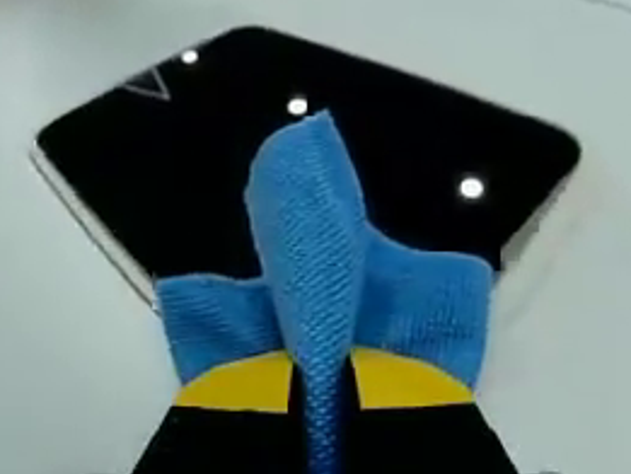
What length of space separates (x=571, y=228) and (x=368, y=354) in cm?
10.3

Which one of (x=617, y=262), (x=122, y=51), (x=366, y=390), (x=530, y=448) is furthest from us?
(x=122, y=51)

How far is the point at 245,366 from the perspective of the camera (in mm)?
103

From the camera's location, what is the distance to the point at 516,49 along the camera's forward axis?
10.37 inches

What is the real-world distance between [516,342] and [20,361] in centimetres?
15.7

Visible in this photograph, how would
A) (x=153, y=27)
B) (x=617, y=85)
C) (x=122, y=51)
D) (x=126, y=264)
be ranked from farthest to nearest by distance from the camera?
(x=153, y=27) > (x=122, y=51) > (x=617, y=85) > (x=126, y=264)

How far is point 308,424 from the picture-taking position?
0.10 meters

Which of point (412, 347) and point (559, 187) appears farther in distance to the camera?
point (559, 187)

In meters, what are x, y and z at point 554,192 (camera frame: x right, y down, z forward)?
(0.088, -0.013, 0.173)

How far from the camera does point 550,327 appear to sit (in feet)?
0.47

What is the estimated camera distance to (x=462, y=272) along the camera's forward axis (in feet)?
0.44

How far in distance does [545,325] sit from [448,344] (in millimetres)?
41

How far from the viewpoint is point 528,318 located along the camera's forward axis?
0.15 m

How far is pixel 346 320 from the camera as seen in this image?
0.12 meters

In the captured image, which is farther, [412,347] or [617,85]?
[617,85]

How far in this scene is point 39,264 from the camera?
7.15 inches

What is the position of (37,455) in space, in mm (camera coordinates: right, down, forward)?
(-79, 69, 126)

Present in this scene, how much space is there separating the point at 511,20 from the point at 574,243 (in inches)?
7.73

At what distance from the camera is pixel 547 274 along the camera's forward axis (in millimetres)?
156

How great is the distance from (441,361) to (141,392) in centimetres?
8.5

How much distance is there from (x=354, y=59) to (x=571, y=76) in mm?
120

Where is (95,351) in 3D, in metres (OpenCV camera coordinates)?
(-0.070, 0.040, 0.153)

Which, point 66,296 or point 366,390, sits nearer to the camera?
point 366,390
